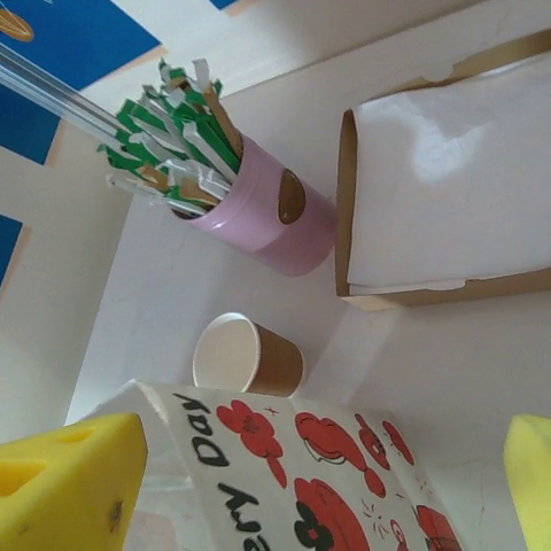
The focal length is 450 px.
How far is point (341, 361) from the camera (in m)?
0.457
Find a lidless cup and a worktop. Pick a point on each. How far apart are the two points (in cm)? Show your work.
Lidless cup: pixel (246, 356), depth: about 43.5 cm
Worktop: pixel (459, 367), depth: about 38.6 cm
Offset across the image: about 19.1 cm
Depth offset = 43.5 - 38.6 = 4.9 cm
Distance = sqrt(offset across the image^2 + depth offset^2) = sqrt(19.1^2 + 4.9^2) = 19.7 cm
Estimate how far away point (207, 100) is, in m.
0.352
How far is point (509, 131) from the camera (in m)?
0.387
